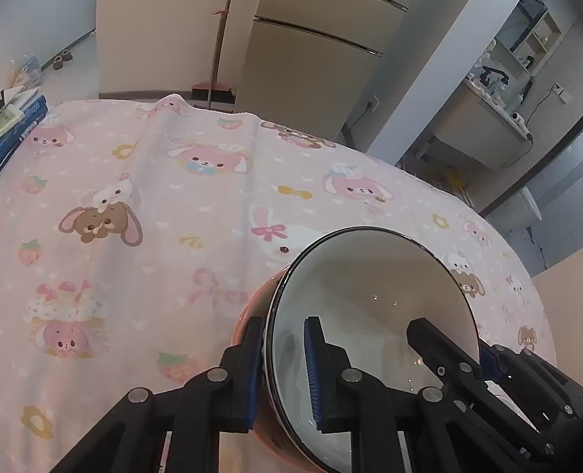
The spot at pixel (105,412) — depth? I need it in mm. 112mm, roughly.
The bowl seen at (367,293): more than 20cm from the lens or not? nope
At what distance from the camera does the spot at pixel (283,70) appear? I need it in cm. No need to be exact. Maybe 91cm.
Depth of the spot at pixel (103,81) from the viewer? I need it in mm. About 1135mm from the camera.
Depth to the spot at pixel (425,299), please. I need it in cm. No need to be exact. That's 13cm.
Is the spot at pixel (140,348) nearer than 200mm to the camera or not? yep
